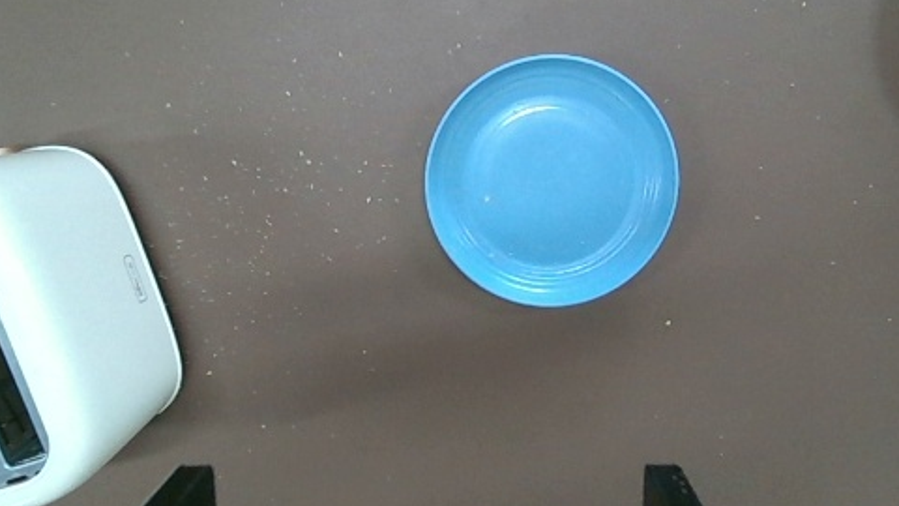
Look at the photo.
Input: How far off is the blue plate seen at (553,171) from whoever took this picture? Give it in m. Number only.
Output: 0.581
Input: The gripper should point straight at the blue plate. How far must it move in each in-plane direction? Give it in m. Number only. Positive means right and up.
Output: (0.069, 0.054)
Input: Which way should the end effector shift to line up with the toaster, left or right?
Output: left
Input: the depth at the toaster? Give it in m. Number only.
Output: 0.429
